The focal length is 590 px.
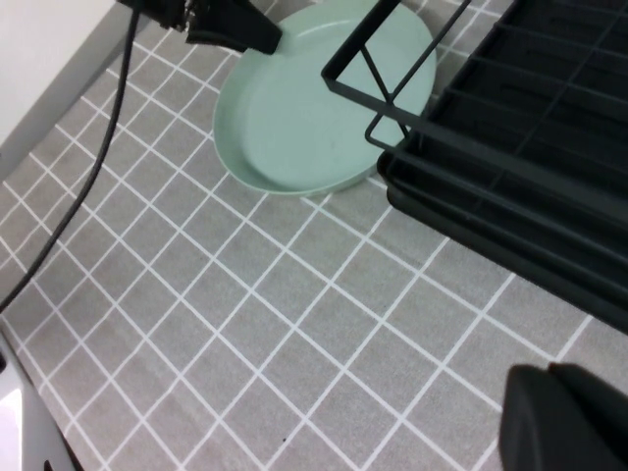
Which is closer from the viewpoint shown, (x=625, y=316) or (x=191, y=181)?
(x=625, y=316)

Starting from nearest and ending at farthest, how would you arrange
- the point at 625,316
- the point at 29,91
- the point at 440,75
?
the point at 625,316, the point at 440,75, the point at 29,91

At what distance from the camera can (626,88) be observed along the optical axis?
327 mm

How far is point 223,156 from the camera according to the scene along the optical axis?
0.434m

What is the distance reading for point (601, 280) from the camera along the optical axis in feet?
0.963

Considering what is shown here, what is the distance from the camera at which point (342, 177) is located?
1.310 feet

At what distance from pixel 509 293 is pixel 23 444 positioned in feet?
1.122

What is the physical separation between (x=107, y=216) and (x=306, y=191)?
0.596ft

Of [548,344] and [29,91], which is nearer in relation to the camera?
[548,344]

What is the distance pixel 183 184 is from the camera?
0.458 meters

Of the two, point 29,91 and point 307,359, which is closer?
point 307,359

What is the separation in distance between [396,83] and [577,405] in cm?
34.1

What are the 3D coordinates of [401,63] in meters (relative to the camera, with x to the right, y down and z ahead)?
(0.067, -0.124, 0.411)

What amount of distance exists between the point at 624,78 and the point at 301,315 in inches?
9.09

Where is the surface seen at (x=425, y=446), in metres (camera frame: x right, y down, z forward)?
(0.064, 0.110, 0.318)

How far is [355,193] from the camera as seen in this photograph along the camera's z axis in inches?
15.42

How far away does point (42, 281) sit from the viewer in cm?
48.2

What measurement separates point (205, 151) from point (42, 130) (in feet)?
0.681

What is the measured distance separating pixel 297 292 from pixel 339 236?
0.149ft

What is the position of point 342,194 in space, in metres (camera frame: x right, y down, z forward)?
(0.025, -0.032, 0.396)

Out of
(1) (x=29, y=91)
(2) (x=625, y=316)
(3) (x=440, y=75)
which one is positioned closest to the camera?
(2) (x=625, y=316)

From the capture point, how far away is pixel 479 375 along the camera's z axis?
1.051 ft

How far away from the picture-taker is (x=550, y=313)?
31.6 cm
